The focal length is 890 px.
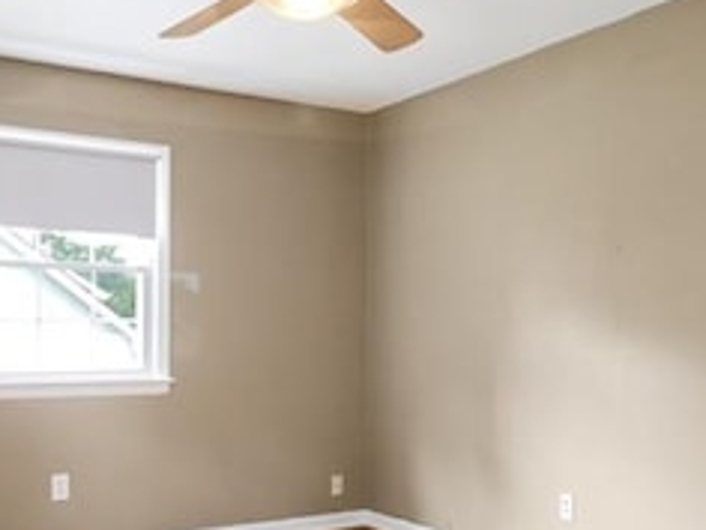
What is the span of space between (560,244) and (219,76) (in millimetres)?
1981

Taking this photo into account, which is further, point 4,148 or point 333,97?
point 333,97

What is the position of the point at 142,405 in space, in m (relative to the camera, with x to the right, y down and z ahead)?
(-1.14, 0.76, 4.68)

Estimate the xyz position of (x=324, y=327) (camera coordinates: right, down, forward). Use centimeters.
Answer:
(-18, 39, 537)

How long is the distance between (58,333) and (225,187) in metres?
1.25

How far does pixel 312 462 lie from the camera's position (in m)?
5.23

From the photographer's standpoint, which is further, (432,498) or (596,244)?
(432,498)

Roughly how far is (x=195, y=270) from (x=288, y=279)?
0.60 m

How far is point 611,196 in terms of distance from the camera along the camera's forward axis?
402 cm

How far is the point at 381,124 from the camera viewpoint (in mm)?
5549

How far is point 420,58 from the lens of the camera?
4.54 m

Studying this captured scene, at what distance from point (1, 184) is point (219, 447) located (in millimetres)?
1815

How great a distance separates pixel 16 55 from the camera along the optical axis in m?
4.41

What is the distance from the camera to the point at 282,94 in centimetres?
520

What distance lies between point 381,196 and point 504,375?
4.92 ft

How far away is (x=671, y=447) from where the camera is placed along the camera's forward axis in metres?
3.63

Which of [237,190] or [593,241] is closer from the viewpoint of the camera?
[593,241]

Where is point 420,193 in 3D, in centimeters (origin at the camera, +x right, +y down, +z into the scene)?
(37, -39, 518)

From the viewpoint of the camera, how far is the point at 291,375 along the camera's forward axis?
5.22 metres

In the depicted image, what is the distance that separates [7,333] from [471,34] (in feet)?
8.77

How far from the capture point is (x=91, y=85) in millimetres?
4690
